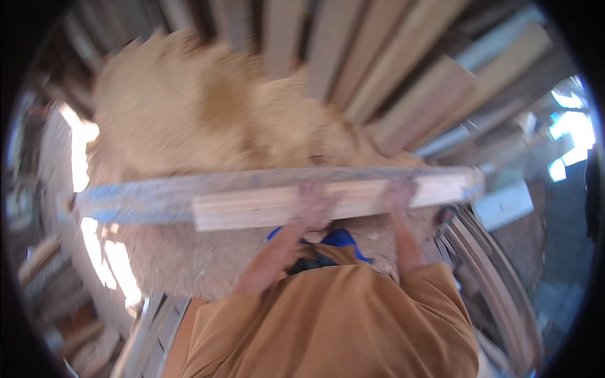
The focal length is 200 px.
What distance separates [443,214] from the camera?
4.319 feet

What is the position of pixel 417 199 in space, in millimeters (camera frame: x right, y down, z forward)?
(408, 27, 605)

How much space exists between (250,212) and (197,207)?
0.180 m

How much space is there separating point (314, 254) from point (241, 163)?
49.3 centimetres

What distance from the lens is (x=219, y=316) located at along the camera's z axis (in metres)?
0.245

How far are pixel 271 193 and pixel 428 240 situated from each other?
1.516 meters

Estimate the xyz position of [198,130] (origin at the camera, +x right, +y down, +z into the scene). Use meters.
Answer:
(-0.424, -0.250, 0.680)

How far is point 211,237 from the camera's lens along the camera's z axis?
1.278m

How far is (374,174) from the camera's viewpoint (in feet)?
2.232

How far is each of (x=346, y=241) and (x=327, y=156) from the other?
1.534 ft

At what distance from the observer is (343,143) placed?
1.039m

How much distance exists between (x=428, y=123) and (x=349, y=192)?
677mm

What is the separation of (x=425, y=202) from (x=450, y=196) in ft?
0.574

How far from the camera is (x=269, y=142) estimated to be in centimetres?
83.1

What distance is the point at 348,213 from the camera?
57.3 centimetres

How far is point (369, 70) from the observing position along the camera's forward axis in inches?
25.27

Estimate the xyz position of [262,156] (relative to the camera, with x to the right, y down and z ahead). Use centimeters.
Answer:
(-17.9, -15.8, 84.0)

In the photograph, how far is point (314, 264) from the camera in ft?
1.499
